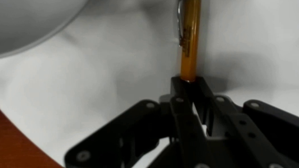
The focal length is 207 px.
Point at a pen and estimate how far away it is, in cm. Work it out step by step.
Pixel: (191, 34)
Endpoints: (178, 22), (199, 24)
Span in the image = √((199 - 178)² + (24 - 22)²) = 21 px
True span ≈ 1.6 cm
Depth = focal length × true span / span in the image = 207 × 1.6 / 21 = 15.8 cm
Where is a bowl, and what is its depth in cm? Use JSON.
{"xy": [31, 7], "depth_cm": 13.0}
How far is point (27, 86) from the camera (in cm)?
17.8
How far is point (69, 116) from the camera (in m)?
0.190
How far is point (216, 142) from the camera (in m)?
0.093
